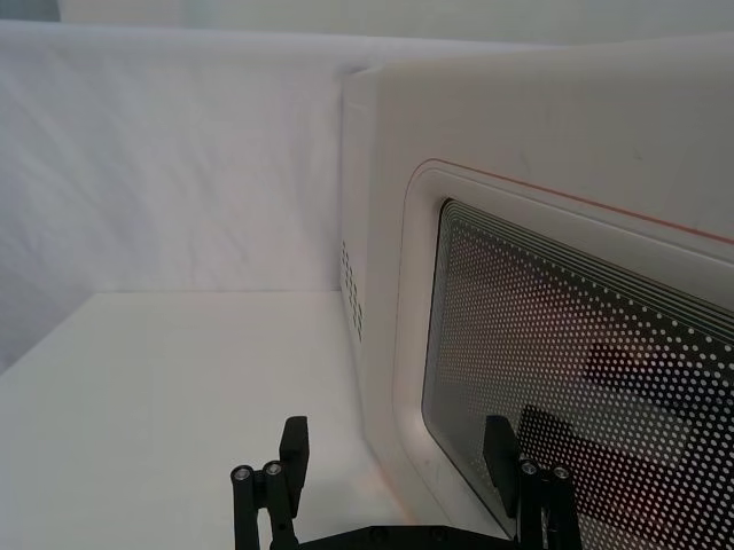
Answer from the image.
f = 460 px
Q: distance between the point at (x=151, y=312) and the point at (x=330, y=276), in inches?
around 8.1 in

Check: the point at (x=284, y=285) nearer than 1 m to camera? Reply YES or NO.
YES

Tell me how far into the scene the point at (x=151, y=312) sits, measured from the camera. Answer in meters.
around 0.497 m

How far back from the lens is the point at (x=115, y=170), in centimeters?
around 48.7 cm

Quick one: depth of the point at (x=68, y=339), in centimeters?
around 43.7 cm

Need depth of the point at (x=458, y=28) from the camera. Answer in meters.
around 0.571 m

